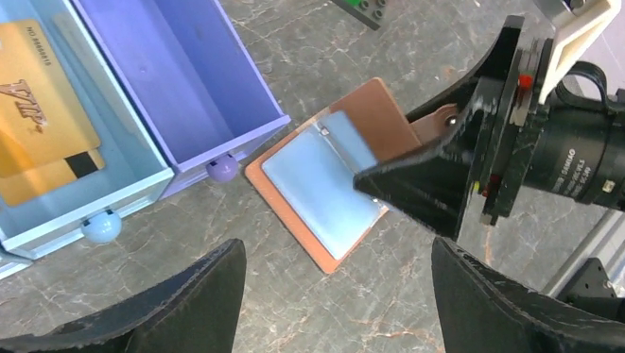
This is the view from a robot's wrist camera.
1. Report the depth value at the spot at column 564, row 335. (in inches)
2.4
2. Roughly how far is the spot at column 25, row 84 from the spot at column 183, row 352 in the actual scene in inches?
9.1
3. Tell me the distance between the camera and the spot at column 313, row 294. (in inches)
12.2
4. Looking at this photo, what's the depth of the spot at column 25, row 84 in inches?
9.9
